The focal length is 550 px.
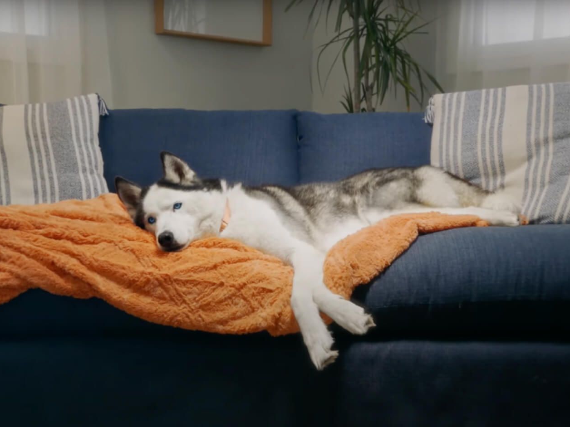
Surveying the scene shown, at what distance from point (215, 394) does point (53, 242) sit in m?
0.62

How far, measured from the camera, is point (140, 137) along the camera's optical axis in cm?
241

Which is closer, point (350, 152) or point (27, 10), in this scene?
point (350, 152)

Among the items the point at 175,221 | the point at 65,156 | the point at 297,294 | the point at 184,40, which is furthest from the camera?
the point at 184,40

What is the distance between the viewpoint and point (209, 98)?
12.1ft

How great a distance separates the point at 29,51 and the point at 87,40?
341 millimetres

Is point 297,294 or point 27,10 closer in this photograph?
point 297,294

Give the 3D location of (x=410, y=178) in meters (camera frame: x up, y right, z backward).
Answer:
(0.13, 0.49, -2.09)

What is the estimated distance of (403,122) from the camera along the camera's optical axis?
7.92ft

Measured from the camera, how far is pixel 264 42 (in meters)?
3.78

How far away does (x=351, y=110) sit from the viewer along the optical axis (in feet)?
11.3

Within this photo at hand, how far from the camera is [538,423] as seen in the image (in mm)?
1417

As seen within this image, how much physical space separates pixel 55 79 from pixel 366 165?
73.0 inches

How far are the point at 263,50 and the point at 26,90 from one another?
1597mm

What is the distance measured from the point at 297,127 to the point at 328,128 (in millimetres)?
156

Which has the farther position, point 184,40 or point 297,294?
point 184,40

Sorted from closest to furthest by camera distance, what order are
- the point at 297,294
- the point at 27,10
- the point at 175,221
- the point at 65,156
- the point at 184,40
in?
the point at 297,294
the point at 175,221
the point at 65,156
the point at 27,10
the point at 184,40

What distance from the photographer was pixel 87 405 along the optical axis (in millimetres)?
1484

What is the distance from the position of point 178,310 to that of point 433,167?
121 centimetres

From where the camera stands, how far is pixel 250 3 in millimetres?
3690

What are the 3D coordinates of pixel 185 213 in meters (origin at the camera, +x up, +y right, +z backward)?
(0.00, -0.32, -1.79)

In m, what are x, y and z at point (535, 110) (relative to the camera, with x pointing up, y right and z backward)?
(0.40, 0.98, -2.10)

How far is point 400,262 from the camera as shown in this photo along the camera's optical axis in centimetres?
151
